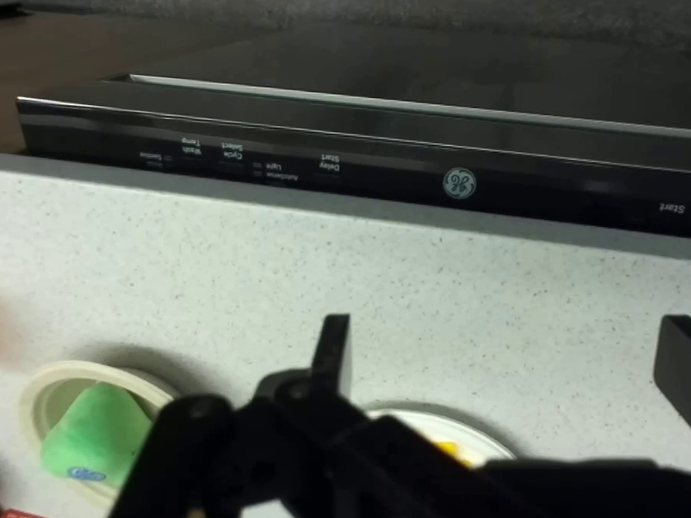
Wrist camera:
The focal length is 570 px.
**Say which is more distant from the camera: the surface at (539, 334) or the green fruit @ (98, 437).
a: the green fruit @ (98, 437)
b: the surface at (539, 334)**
a

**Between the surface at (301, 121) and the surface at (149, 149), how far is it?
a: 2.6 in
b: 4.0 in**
b

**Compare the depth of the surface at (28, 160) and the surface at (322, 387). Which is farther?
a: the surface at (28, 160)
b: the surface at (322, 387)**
a

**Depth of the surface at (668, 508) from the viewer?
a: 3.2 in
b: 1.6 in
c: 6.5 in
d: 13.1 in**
a

